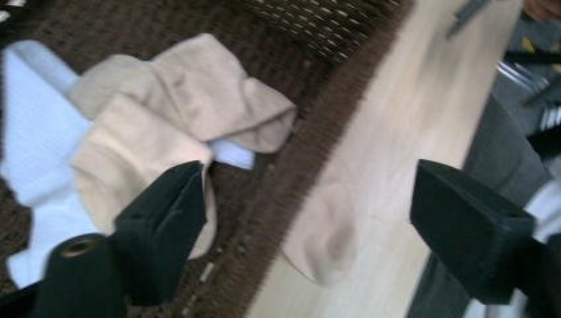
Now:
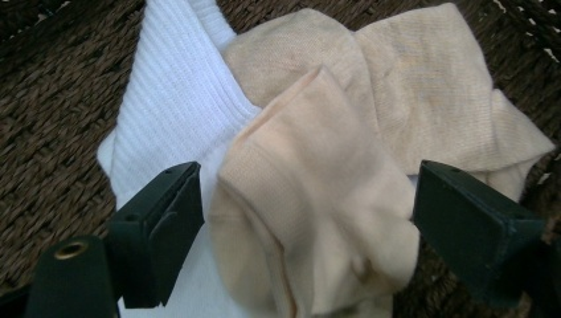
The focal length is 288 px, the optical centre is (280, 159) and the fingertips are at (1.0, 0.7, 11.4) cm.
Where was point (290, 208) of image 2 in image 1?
[117, 174]
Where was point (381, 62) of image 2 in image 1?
[170, 78]
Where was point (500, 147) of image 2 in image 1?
[254, 112]
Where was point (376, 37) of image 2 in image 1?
[165, 63]
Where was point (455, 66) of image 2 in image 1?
[216, 71]
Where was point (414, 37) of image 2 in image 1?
[190, 58]
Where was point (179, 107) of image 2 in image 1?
[43, 131]
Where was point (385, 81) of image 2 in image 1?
[177, 88]
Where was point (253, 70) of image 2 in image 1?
[85, 100]
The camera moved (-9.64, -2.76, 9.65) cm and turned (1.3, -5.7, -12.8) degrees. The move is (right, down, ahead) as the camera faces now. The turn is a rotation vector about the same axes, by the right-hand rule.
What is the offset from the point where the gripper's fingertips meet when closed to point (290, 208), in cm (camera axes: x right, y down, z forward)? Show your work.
In image 1: (117, 174)
Lens distortion: small
Without the rotation = (117, 174) rotated by (-1.3, 5.7, 12.8) degrees = (153, 148)
Parallax in x = 153 - 290 = -137 px
Pixels from centre = 153 - 280 = -127 px
Depth = (focal length * move right - pixels from centre * move ahead) / parallax = (288 * (-9.64) - (-127) * 9.65) / (-137) = (-2776.32 - (-1225.55)) / (-137) = -1550.77 / (-137) = 11.3 cm
Right of the camera = (x - centre x) * depth / focal length = (290 - 280) * 11.3 / 288 = 0.4 cm
Down from the camera = (y - centre y) * depth / focal length = (208 - 159) * 11.3 / 288 = 1.9 cm
From the fingertips = (right, down, depth) - fingertips = (0.4, 1.9, 11.3) - (1.0, 0.7, 11.4) = (-0.6, 1.2, -0.1) cm
If I closed now, would that point be between the fingertips? maybe
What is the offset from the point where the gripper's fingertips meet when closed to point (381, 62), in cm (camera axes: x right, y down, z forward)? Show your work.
In image 1: (170, 78)
Lens distortion: small
Without the rotation = (170, 78) rotated by (-1.3, 5.7, 12.8) degrees = (221, 69)
Parallax in x = 221 - 381 = -160 px
Pixels from centre = 221 - 280 = -59 px
Depth = (focal length * move right - pixels from centre * move ahead) / parallax = (288 * (-9.64) - (-59) * 9.65) / (-160) = (-2776.32 - (-569.35)) / (-160) = -2206.97 / (-160) = 13.8 cm
Right of the camera = (x - centre x) * depth / focal length = (381 - 280) * 13.8 / 288 = 4.8 cm
Down from the camera = (y - centre y) * depth / focal length = (62 - 159) * 13.8 / 288 = -4.6 cm
From the fingertips = (right, down, depth) - fingertips = (4.8, -4.6, 13.8) - (1.0, 0.7, 11.4) = (3.8, -5.3, 2.4) cm
If I closed now, would that point be between the fingertips? no
